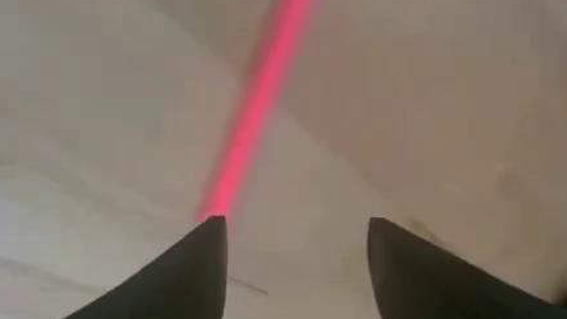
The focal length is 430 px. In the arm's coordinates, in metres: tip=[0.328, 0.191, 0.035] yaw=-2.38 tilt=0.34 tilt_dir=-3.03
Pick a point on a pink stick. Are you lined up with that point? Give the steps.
Pink stick: pixel (268, 74)
Where the gripper would land: (258, 150)
Offset right in the image ≈ 0.003 m
Offset up in the image ≈ 0.026 m
Image right, in the arm's axes = (cos(yaw), sin(yaw)) = (cos(-2.38), sin(-2.38)) = (-0.724, -0.690)
Image up, in the arm's axes = (-sin(yaw), cos(yaw)) = (0.690, -0.724)
Move = offset right × image right + offset up × image up = 0.003 × (-0.724, -0.690) + 0.026 × (0.690, -0.724) = (0.016, -0.021) m
Goal = tip + move = (0.328, 0.191) + (0.016, -0.021) = (0.344, 0.170) m
Length of the move = √(0.016² + (-0.021)²) = 0.026 m
Lined up (within 0.02 m)? 0.026 ≥ 0.02, so no
